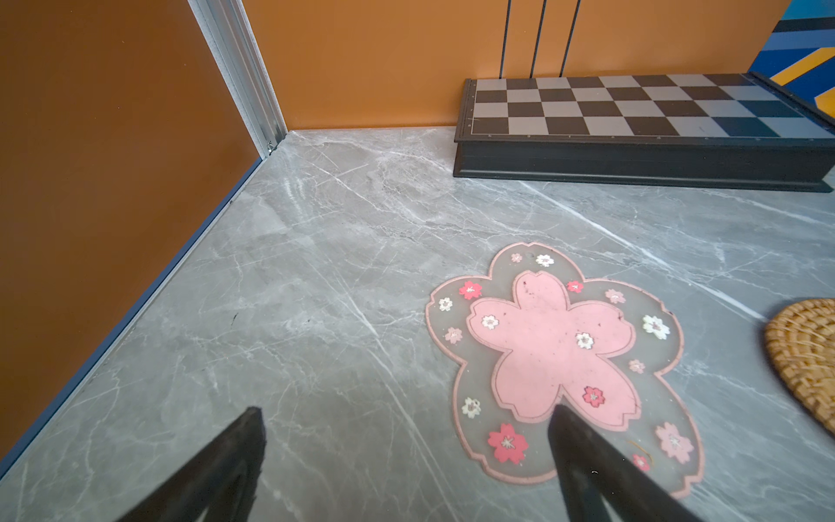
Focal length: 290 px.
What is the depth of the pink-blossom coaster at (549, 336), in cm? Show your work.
True size ≈ 13.6 cm
Edge pixels: (452, 396), (680, 355)
Apparent size = √((680 − 452)² + (396 − 355)²) = 232 px
Distance from the camera = focal length × true size / apparent size = 290 × 13.6 / 232 = 17.0 cm
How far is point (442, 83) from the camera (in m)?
0.394
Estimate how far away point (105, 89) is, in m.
0.261
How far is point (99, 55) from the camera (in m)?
0.255
